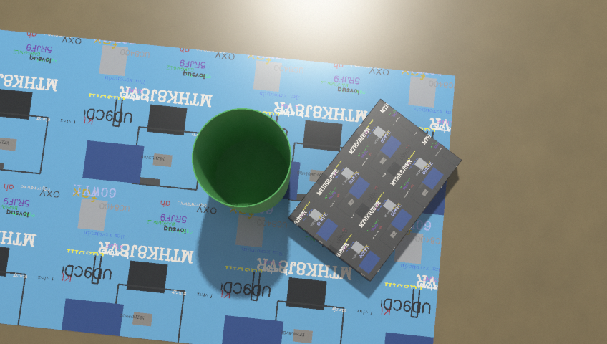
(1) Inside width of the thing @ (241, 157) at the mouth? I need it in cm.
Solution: 10.0 cm
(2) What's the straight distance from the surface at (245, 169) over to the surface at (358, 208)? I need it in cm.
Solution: 14.8 cm
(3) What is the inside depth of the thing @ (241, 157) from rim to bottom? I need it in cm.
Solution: 16.3 cm
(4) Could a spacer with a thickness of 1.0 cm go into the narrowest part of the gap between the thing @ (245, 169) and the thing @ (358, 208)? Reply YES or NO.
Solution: YES
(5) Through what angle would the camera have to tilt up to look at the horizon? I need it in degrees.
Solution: 83°
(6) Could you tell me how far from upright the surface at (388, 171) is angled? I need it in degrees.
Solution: 90°
